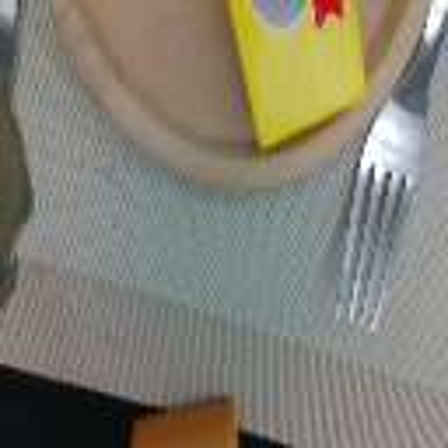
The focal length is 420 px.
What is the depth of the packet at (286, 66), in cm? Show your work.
Real span ≈ 3.3 cm
Opposite edges: (246, 75), (359, 52)
Span in pixels = √((359 − 246)² + (75 − 52)²) = 115 px
Depth = focal length × real span ÷ span in pixels = 420 × 3.3 ÷ 115 = 12.1 cm
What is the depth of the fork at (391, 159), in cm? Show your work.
Real span ≈ 2.2 cm
Opposite edges: (361, 151), (419, 167)
Span in pixels = √((419 − 361)² + (167 − 151)²) = 60 px
Depth = focal length × real span ÷ span in pixels = 420 × 2.2 ÷ 60 = 15.4 cm
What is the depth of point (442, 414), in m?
0.21
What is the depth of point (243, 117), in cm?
14.9
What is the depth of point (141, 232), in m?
0.18
